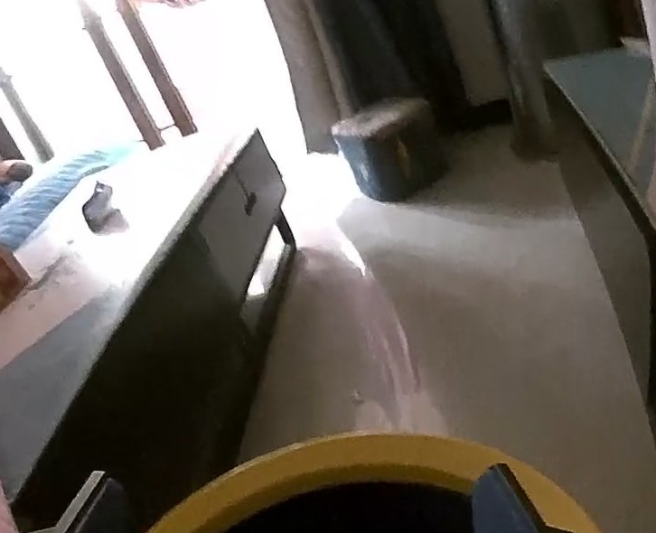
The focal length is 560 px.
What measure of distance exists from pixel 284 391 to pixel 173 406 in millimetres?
352

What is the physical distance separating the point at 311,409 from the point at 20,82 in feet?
7.552

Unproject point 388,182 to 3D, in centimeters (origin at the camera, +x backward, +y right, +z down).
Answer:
(-167.9, 18.2, -25.6)

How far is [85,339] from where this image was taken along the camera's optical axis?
2.406 feet

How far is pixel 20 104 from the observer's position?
2.384m

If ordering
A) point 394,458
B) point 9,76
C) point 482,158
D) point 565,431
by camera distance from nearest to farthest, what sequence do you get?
point 394,458, point 565,431, point 482,158, point 9,76

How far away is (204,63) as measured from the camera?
256.9cm

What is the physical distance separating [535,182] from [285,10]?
96.8cm

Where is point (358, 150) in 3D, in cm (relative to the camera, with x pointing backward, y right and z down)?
(-166.4, 9.3, -35.3)

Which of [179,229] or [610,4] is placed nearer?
[179,229]

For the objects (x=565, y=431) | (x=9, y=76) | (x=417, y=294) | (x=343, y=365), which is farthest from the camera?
(x=9, y=76)

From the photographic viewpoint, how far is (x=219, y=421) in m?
0.976

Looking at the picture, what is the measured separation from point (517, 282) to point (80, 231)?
3.275ft

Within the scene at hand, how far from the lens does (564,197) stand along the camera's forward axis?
54.44 inches

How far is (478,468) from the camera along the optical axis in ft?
0.817

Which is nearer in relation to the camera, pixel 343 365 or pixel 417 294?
pixel 343 365

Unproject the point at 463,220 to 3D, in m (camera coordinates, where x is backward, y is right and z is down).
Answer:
(-1.465, 0.364, -0.127)

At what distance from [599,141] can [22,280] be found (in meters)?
1.089

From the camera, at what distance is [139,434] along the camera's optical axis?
73.2cm

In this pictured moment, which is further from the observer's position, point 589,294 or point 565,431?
point 589,294

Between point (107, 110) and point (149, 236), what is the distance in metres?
1.726

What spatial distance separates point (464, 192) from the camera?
1586 mm

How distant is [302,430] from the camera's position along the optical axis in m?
1.030
